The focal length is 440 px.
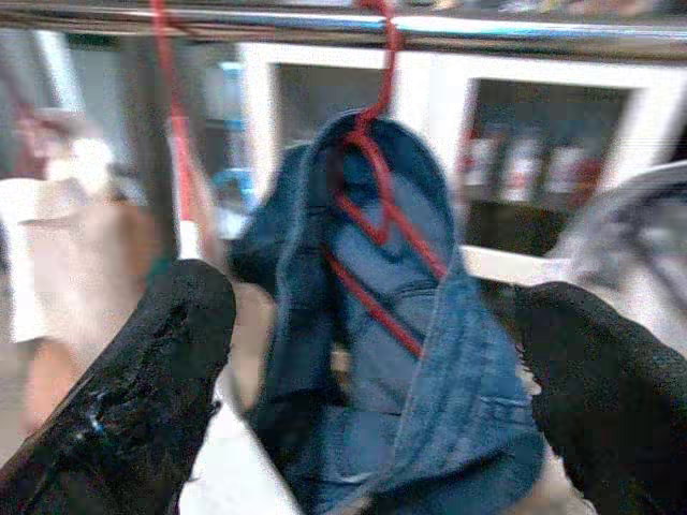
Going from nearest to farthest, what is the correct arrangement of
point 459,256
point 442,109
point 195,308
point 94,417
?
1. point 94,417
2. point 195,308
3. point 459,256
4. point 442,109

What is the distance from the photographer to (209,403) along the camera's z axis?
82mm

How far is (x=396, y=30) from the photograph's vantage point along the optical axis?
22.9 centimetres

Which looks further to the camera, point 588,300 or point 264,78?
point 264,78

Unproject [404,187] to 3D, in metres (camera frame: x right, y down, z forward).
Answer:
(0.038, -0.043, 0.277)

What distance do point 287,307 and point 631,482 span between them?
22.5 cm

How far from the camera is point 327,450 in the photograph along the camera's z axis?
28.9 centimetres

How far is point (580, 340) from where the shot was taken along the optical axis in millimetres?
80

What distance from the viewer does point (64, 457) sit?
0.182ft

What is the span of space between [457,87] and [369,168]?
1.928ft

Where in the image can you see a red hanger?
(383, 187)

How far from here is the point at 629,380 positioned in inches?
2.69

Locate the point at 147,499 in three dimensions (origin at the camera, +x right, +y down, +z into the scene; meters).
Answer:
(-0.029, 0.036, 0.064)

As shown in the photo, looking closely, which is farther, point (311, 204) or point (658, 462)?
point (311, 204)

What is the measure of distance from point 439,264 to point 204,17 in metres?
0.201

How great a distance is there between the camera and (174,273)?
0.087 meters

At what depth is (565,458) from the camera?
83mm

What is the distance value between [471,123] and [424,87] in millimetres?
111
